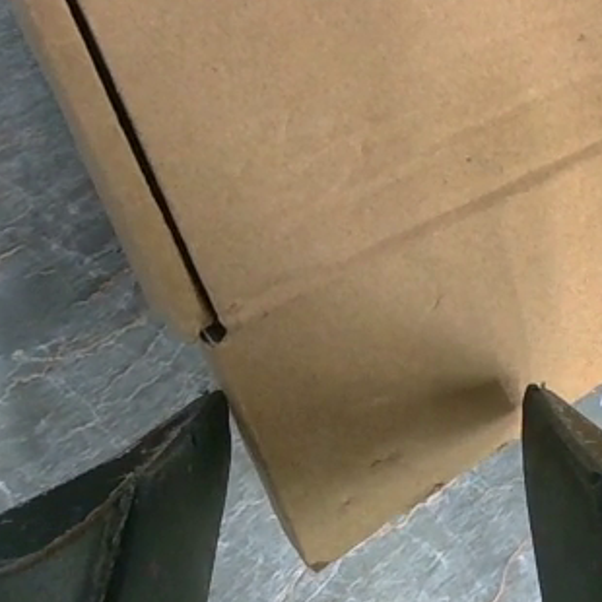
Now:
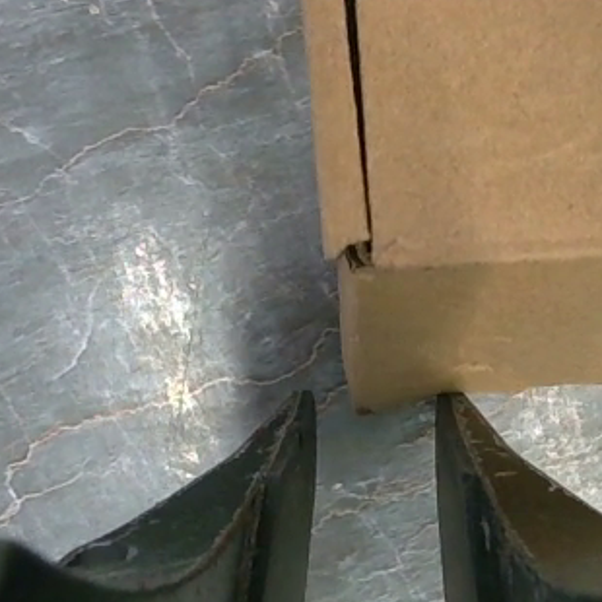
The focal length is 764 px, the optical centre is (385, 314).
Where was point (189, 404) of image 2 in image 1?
out of view
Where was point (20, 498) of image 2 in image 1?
out of view
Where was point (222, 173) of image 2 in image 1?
out of view
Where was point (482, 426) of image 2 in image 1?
on the gripper
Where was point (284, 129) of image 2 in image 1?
out of view
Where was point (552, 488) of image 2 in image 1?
on the gripper
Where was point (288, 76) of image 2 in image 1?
out of view
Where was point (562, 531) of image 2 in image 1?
on the gripper
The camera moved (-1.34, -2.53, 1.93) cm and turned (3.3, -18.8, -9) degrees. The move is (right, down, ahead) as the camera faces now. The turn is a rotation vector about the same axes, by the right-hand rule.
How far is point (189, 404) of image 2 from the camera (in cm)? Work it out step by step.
Same point in image 1: out of view, so can't triangulate
Estimated depth ≈ 15.1 cm
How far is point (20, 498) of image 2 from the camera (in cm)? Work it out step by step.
Same point in image 1: out of view, so can't triangulate
Estimated depth ≈ 15.0 cm
